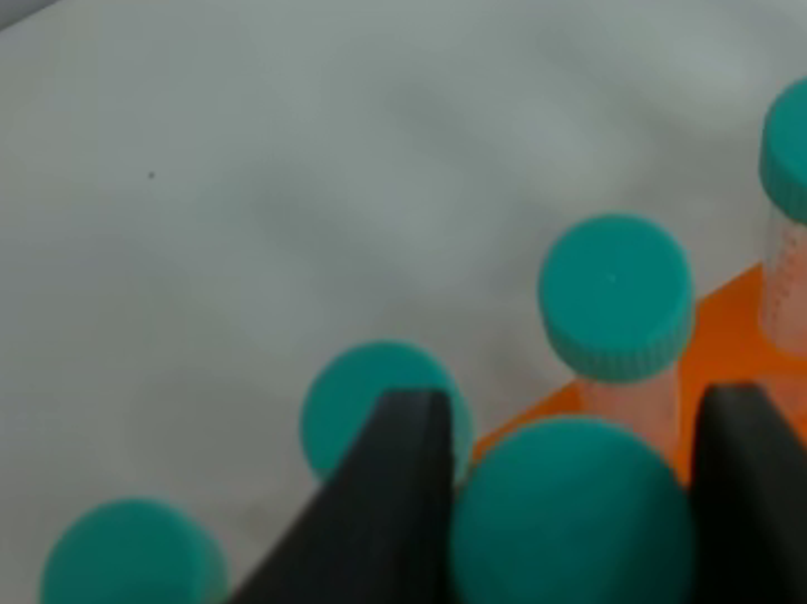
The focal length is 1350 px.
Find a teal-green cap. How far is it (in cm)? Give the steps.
Pixel: (574, 531)
Edges: (449, 548), (694, 548)
Apparent size = 694 - 449 = 245 px
Physical size ≈ 1.9 cm
Depth = focal length · physical size / apparent size = 1350 · 1.9 / 245 = 10.5 cm
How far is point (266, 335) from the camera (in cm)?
30.2
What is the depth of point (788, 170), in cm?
17.7
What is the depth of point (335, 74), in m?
0.339
